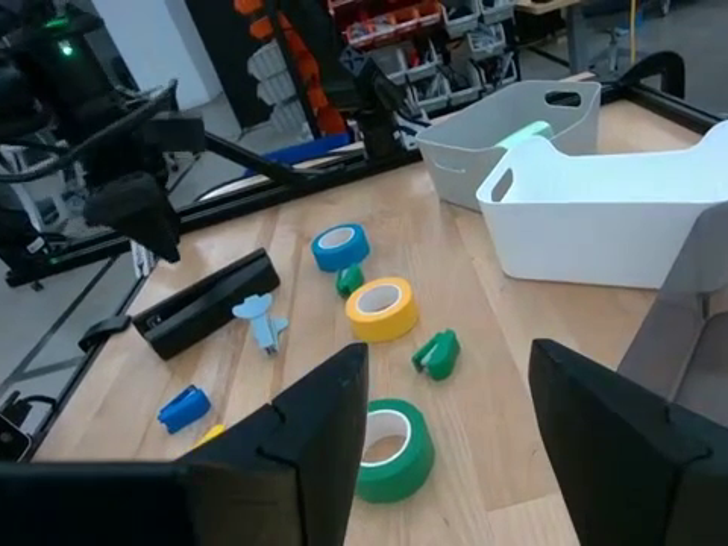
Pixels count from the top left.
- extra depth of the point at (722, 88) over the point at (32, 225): 176 cm.
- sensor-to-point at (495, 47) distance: 215 cm.
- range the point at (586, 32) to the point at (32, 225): 257 cm.
